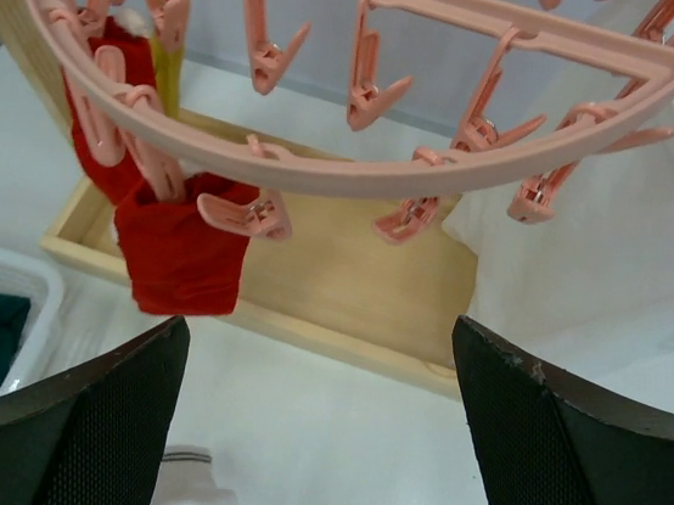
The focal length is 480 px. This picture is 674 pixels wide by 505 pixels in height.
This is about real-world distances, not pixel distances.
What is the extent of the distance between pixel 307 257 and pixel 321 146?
0.178 m

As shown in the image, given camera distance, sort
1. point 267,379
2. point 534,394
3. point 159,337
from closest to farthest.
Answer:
point 534,394
point 159,337
point 267,379

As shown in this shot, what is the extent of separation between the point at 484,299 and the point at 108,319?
430 mm

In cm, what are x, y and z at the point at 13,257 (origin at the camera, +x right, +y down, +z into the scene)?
(-31.6, 0.5, 45.7)

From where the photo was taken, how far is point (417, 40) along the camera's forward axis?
613 millimetres

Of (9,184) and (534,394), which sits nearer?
(534,394)

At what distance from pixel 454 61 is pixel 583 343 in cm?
43.2

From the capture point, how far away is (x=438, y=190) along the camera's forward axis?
0.526ft

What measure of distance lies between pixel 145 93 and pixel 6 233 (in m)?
0.533

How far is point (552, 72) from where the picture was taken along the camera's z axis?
59.3cm

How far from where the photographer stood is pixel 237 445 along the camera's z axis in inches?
19.38

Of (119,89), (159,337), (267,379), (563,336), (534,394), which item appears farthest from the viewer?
(267,379)

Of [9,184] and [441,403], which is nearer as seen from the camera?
[441,403]

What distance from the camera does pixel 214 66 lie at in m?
0.731

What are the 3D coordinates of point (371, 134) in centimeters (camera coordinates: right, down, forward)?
(5.0, -17.0, 69.2)

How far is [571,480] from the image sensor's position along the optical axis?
7.9cm

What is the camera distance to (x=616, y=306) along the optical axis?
307 millimetres

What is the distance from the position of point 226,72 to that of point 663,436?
0.757m

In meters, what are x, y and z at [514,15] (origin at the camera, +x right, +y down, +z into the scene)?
(0.071, -0.095, 0.191)

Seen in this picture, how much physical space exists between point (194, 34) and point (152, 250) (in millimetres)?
591

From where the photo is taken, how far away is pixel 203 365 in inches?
20.74

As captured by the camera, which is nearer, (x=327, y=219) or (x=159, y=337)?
(x=159, y=337)

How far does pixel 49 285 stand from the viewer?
0.448 meters
